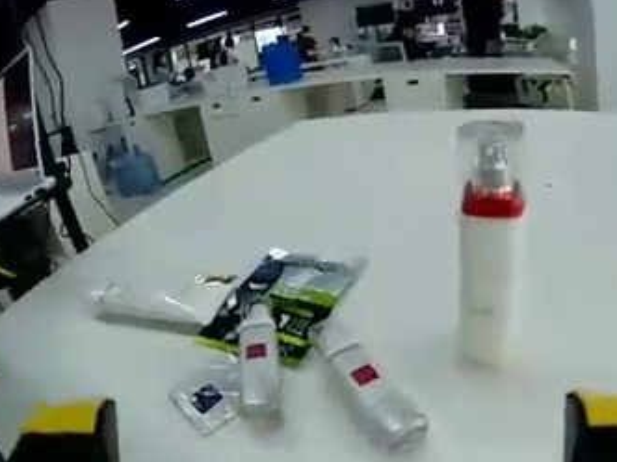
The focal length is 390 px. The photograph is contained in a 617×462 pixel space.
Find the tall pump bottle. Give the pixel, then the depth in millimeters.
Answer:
(487, 249), 207 millimeters

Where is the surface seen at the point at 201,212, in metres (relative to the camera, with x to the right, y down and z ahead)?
(-0.181, -0.031, 0.641)

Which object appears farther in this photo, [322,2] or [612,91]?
[322,2]

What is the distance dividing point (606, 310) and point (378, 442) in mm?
217

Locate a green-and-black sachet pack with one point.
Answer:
(290,294)

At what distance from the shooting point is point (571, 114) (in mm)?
807

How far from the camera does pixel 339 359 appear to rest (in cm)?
25.1

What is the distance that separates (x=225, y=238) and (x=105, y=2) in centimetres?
520.3

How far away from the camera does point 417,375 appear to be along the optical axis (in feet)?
0.835

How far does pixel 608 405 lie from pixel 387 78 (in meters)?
2.433

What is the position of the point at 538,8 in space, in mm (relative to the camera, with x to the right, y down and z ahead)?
(3180, -3188, 4146)

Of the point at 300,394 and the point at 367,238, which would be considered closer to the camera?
the point at 300,394

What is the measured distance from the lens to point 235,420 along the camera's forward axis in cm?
25.1

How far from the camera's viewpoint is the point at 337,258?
42.2cm

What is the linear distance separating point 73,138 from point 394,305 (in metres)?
4.667

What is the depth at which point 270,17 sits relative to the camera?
5.446 meters

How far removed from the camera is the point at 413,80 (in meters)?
2.192

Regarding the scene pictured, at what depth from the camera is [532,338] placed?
253mm

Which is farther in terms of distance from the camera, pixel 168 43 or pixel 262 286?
pixel 168 43
